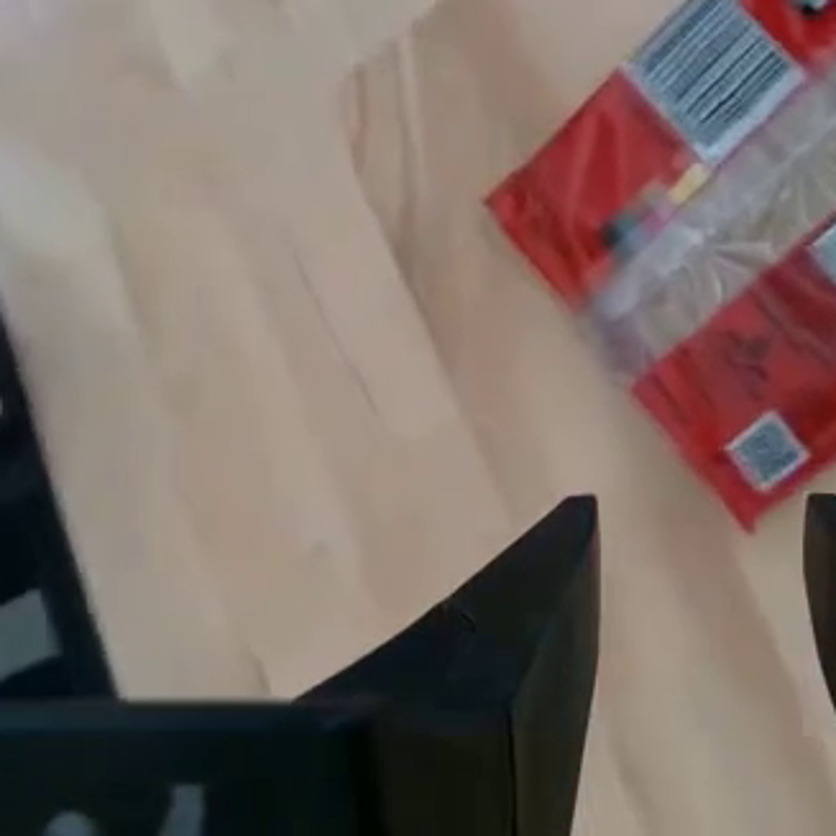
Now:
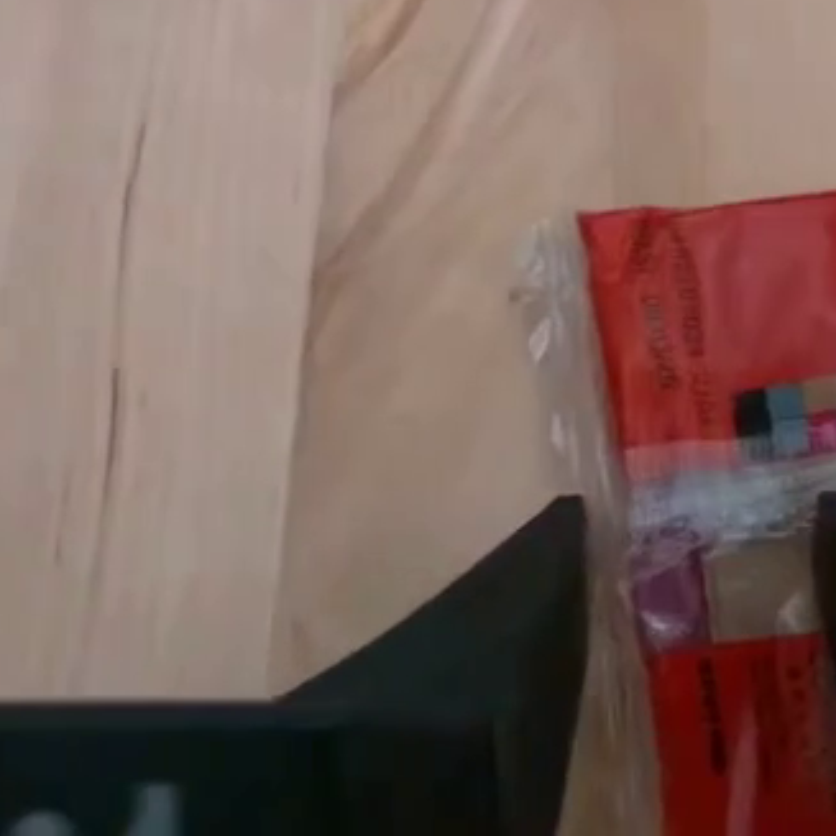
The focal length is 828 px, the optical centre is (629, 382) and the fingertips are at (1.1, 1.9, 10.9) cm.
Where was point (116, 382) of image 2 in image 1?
[354, 372]
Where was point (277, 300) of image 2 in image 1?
[384, 280]
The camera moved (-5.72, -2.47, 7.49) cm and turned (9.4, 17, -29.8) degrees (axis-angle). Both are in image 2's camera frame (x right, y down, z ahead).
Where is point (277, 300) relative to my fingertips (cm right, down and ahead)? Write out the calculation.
Same point in image 1: (384, 280)
Lens distortion: small
Corrected for the turn = (384, 280) rotated by (-9.4, -17, 29.8) degrees = (164, 219)
Disparity in x = 164 - 277 = -113 px
Pixels from centre = 164 - 629 = -465 px
Depth = (focal length × move right - pixels from centre × move ahead) / disparity = (828 × (-5.72) - (-465) × 7.49) / (-113) = (-4736.16 - (-3482.85)) / (-113) = -1253.31 / (-113) = 11.1 cm
Right of the camera = (x - centre x) × depth / focal length = (277 - 629) × 11.1 / 828 = -4.7 cm
Down from the camera = (y - centre y) × depth / focal length = (300 - 382) × 11.1 / 828 = -1.1 cm
Offset = (right, down, depth) - fingertips = (-4.7, -1.1, 11.1) - (1.1, 1.9, 10.9) = (-5.8, -3.0, 0.2) cm
Between the fingers? no
